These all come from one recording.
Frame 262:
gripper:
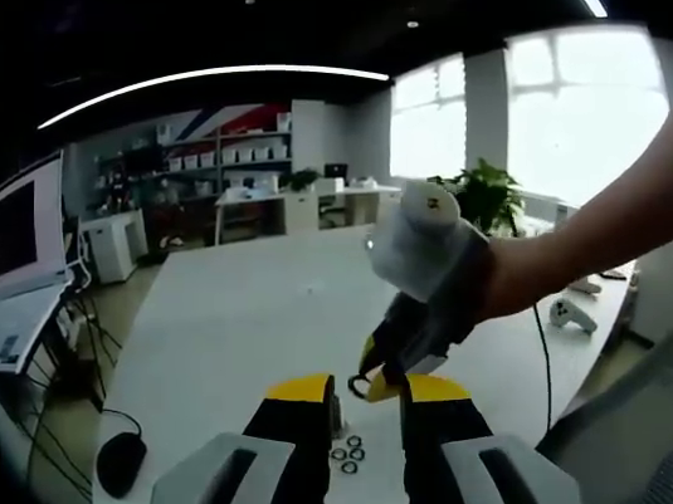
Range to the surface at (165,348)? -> 441 mm.
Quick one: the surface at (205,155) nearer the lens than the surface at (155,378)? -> Nope.
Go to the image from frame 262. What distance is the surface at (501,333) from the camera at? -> 449 mm.
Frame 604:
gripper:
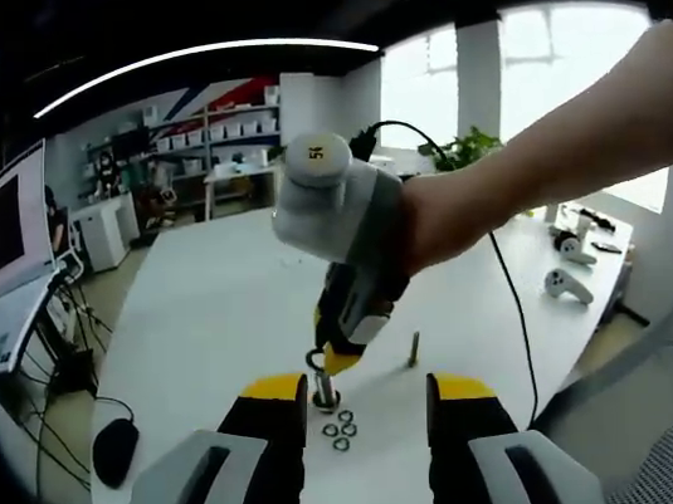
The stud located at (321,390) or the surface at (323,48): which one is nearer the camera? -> The stud located at (321,390).
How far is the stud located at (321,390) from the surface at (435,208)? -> 232 mm.
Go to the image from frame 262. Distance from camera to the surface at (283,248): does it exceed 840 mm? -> Yep.
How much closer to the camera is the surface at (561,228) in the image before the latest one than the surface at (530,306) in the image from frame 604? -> 277 mm.
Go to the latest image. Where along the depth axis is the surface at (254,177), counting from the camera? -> 4565 mm.
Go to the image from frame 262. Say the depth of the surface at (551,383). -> 289 mm.
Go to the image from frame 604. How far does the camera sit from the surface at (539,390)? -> 253 mm.
